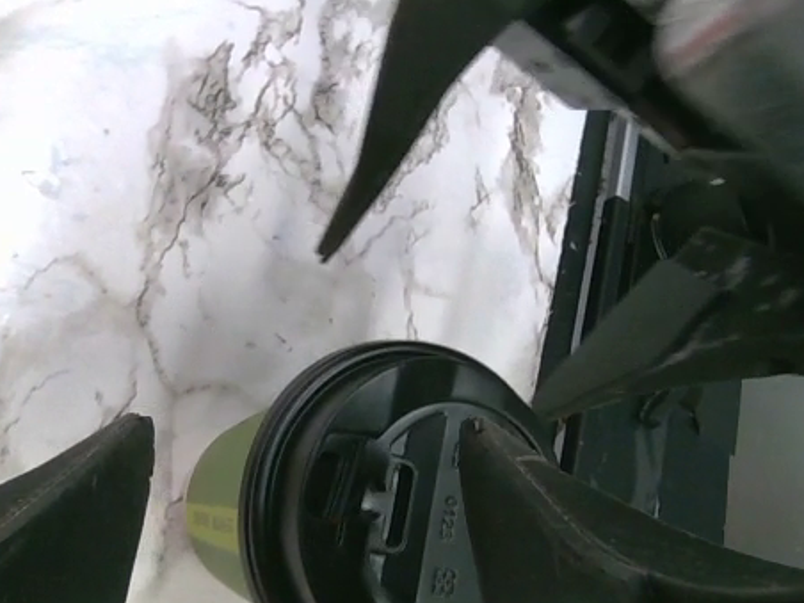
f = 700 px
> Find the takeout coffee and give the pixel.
(372, 516)
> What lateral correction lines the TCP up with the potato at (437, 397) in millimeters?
I can't find the potato in this picture.
